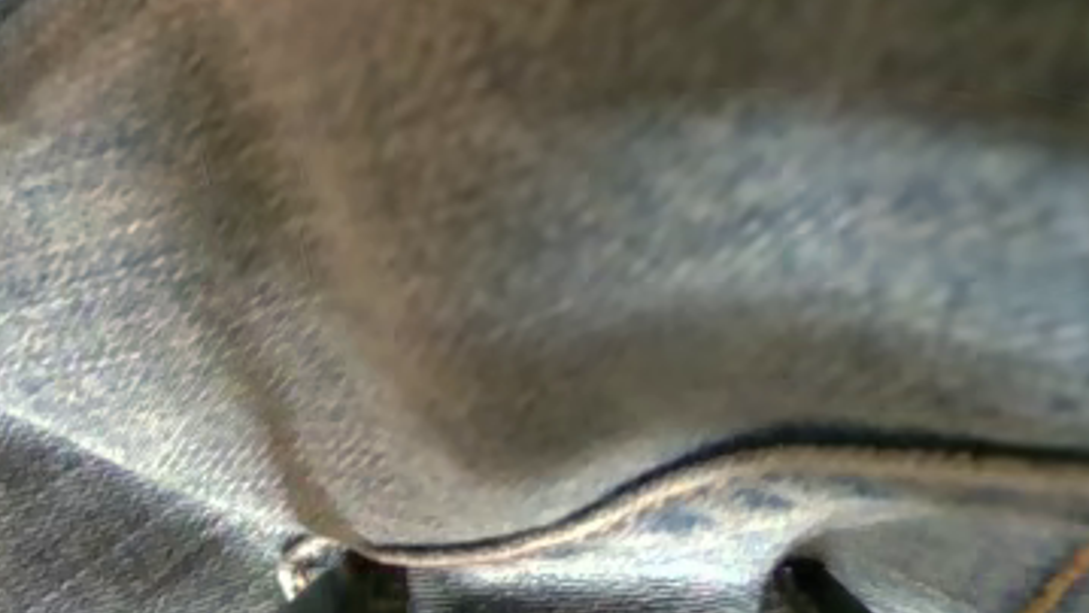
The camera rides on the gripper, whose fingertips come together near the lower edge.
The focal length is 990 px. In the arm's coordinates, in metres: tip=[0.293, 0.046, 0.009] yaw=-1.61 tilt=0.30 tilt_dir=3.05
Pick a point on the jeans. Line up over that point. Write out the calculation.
Jeans: at (593, 153)
Where the gripper would land: (584, 546)
Gap right in the image ≈ 0.000 m
Gap up in the image ≈ 0.046 m
Image right, in the arm's axes = (cos(yaw), sin(yaw)) = (cos(-1.61), sin(-1.61)) = (-0.039, -0.999)
Image up, in the arm's axes = (-sin(yaw), cos(yaw)) = (0.999, -0.039)
Move = gap right × image right + gap up × image up = 0.000 × (-0.039, -0.999) + 0.046 × (0.999, -0.039) = (0.046, -0.002) m
New position = tip + move = (0.293, 0.046) + (0.046, -0.002) = (0.339, 0.044) m
Distance to move = √(0.046² + (-0.002)²) = 0.046 m
Already lined up (within 0.02 m)? 0.046 ≥ 0.02, so no
